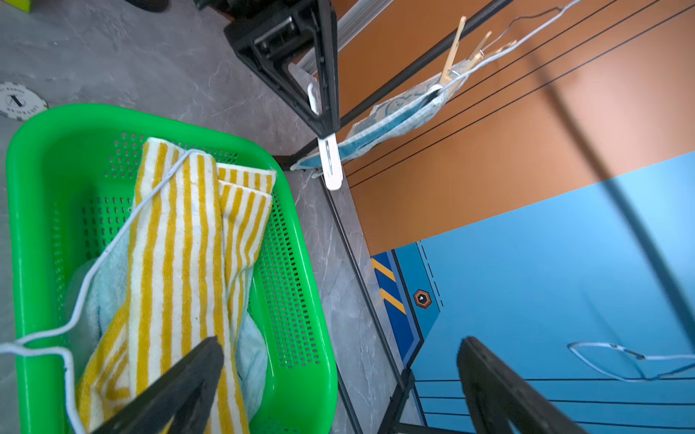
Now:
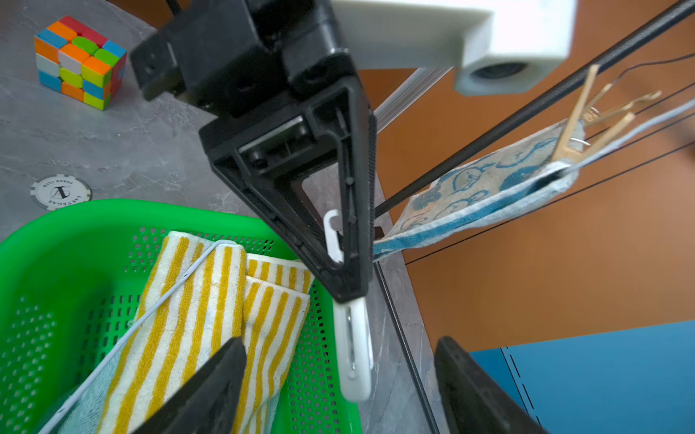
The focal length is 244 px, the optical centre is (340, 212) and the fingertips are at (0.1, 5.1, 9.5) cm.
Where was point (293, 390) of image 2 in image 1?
[263, 268]
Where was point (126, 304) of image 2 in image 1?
[111, 204]
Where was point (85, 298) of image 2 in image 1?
[77, 195]
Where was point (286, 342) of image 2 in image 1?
[256, 229]
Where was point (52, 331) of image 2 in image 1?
[58, 218]
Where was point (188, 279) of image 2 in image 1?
[171, 178]
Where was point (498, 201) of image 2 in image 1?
[404, 114]
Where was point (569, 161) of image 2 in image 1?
[444, 84]
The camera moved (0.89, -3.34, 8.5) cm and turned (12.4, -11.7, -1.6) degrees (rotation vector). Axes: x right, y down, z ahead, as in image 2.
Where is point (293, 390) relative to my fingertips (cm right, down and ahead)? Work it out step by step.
In image 1: (263, 268)
Lens distortion: small, but non-square pixels can throw off triangulation
Depth ≈ 29.0 cm
Right of the camera ≈ -5.6 cm
Down from the camera ≈ 19.8 cm
Offset = (right, down, depth) − fingertips = (-5.6, 19.8, 29.0) − (0.1, 5.1, 9.5) = (-5.7, 14.7, 19.5) cm
Between the fingers? no
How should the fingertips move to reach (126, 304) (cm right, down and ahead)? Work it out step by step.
In image 1: (111, 204)
Lens distortion: small
With the camera's turn undone = (111, 204) rotated by (-12.4, 11.7, 1.6) degrees = (188, 250)
Shift in x = 188 − 126 = 62 px
Pixels from centre = 188 − 340 = -152 px
Depth = (focal length × move right − pixels from centre × move ahead) / shift = (244 × 0.89 − (-152) × 8.5) / 62 = (217.16 − (-1292)) / 62 = 1509.16 / 62 = 24.3 cm
Right of the camera ≈ -21.4 cm
Down from the camera ≈ 8.7 cm
Offset = (right, down, depth) − fingertips = (-21.4, 8.7, 24.3) − (0.1, 5.1, 9.5) = (-21.5, 3.6, 14.8) cm
Between the fingers? no
